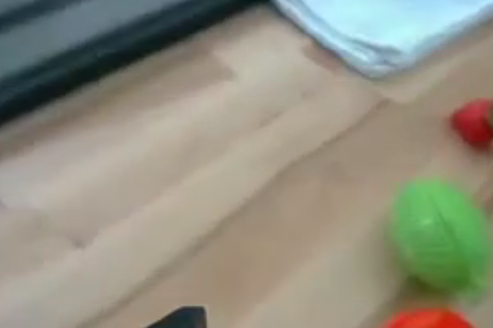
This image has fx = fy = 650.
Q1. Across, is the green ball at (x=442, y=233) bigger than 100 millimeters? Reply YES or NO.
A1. NO

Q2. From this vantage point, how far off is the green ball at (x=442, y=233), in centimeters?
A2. 32.8 centimeters

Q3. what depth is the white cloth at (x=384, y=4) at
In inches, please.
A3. 19.9 inches

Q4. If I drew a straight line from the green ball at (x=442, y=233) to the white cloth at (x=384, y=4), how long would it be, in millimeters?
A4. 250 millimeters

